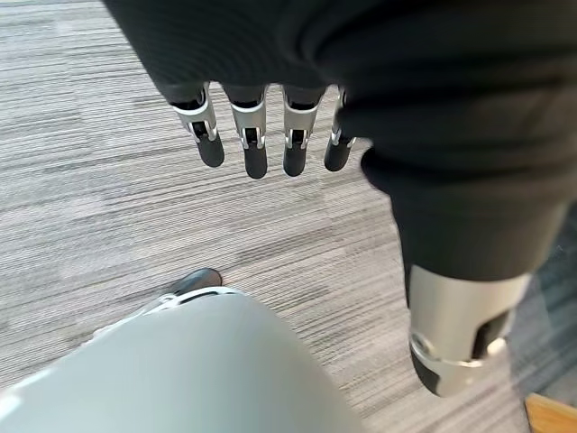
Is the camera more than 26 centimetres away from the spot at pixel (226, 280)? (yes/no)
Yes
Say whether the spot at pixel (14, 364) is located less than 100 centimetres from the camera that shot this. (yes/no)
Yes
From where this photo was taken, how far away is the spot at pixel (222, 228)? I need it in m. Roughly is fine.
Around 0.59 metres
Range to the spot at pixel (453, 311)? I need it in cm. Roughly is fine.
Around 8 centimetres
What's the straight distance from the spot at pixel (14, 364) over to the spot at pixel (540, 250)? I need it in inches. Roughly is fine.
Around 28 inches
